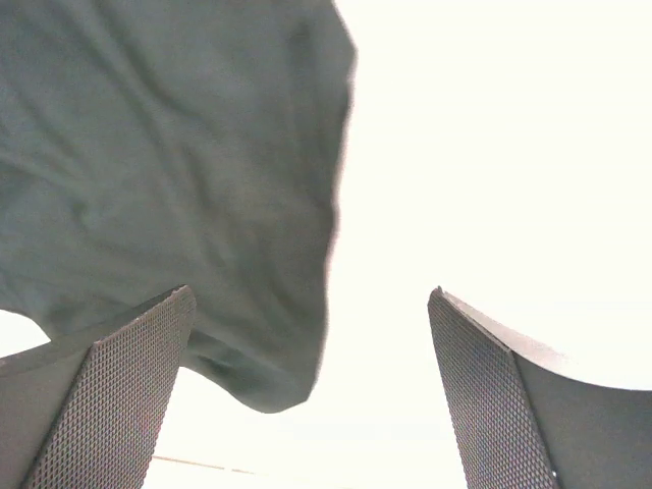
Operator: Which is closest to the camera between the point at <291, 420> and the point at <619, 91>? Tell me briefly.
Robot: Should be the point at <619, 91>.
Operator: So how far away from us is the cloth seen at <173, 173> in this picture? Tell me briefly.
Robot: About 22.9 centimetres from the camera.
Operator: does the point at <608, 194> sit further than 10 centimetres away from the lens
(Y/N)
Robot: Y
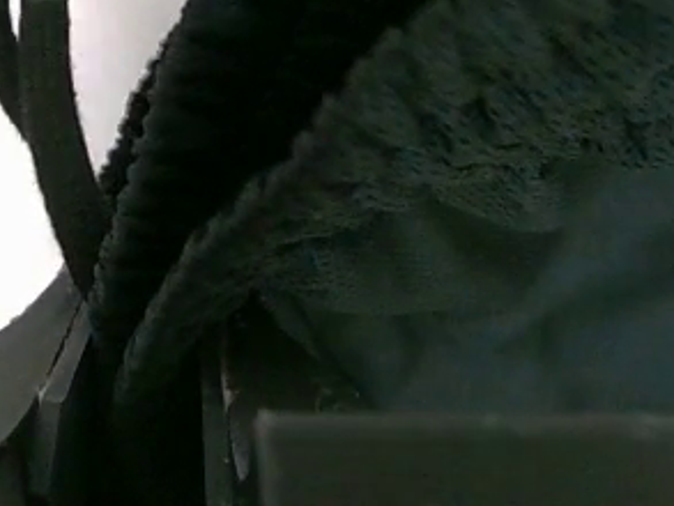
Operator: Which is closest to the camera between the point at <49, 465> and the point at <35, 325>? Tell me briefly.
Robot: Should be the point at <49, 465>.
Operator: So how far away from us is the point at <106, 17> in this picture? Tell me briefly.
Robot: About 22.7 centimetres from the camera.
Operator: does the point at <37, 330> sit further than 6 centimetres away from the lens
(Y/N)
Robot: Y
